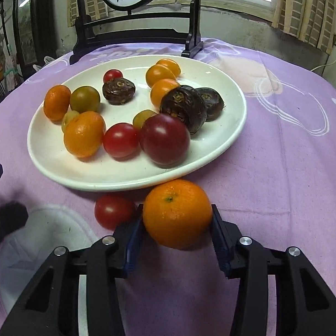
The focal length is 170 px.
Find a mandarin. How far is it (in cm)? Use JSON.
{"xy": [177, 212], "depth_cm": 9.0}
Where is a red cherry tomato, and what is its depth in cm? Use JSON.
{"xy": [114, 211], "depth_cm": 10.3}
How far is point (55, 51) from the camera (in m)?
0.940
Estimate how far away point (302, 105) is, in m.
0.217
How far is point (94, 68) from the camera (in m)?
0.224
